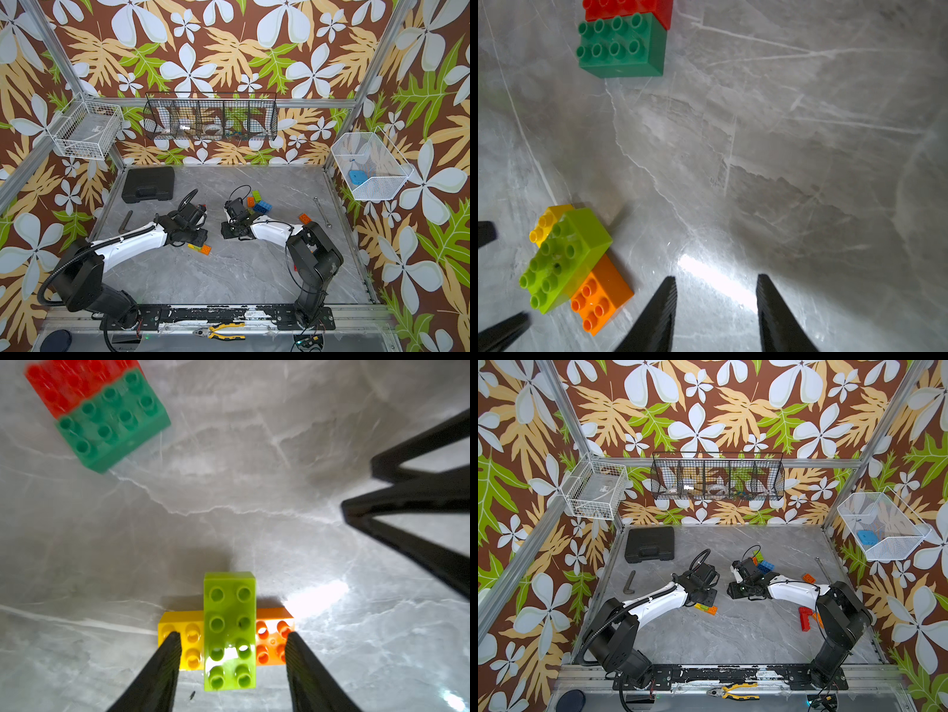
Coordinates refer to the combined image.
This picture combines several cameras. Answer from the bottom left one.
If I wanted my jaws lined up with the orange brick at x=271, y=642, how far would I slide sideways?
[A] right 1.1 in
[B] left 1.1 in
A
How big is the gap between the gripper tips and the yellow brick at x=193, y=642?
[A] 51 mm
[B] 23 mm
A
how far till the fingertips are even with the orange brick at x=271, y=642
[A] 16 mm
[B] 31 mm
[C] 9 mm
B
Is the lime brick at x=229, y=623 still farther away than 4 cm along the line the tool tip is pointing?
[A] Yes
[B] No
B
